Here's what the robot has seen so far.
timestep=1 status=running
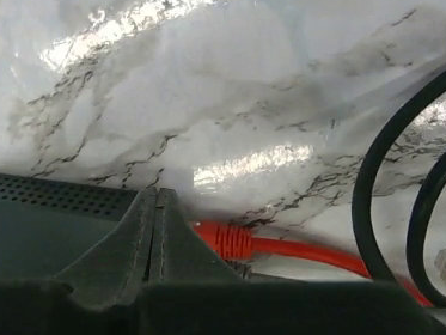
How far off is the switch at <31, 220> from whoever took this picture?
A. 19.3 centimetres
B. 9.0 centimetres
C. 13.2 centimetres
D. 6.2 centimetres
A. 19.3 centimetres

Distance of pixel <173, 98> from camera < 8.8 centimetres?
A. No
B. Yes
A. No

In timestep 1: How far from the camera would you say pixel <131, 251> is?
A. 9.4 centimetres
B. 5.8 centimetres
A. 9.4 centimetres

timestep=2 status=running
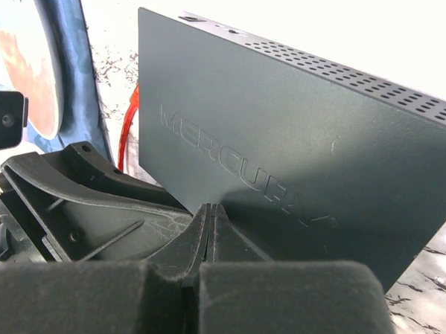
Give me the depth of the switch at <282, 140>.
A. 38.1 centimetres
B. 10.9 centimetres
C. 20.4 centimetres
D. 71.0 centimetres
B. 10.9 centimetres

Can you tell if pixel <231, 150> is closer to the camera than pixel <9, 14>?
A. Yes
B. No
A. Yes

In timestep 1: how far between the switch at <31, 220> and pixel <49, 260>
2.0 centimetres.

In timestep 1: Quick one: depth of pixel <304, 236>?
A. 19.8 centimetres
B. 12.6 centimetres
A. 19.8 centimetres

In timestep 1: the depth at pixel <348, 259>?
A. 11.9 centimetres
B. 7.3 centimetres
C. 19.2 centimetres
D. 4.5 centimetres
C. 19.2 centimetres

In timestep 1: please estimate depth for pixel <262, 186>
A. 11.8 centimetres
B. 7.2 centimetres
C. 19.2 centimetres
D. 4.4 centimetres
C. 19.2 centimetres

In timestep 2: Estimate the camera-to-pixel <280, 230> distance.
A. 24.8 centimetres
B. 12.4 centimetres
B. 12.4 centimetres

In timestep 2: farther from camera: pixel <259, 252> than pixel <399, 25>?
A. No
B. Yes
B. Yes

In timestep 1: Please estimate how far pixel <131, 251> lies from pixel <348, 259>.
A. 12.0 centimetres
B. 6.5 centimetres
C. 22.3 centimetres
A. 12.0 centimetres

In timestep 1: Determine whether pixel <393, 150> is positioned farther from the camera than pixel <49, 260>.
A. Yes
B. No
B. No

